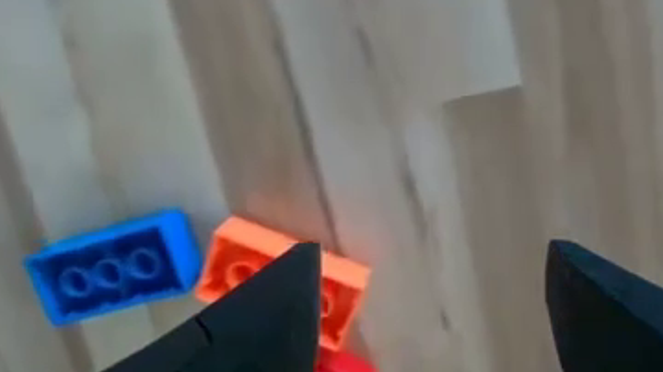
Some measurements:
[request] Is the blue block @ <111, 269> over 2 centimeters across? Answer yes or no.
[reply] yes
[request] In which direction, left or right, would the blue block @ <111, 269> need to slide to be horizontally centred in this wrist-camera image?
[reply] right
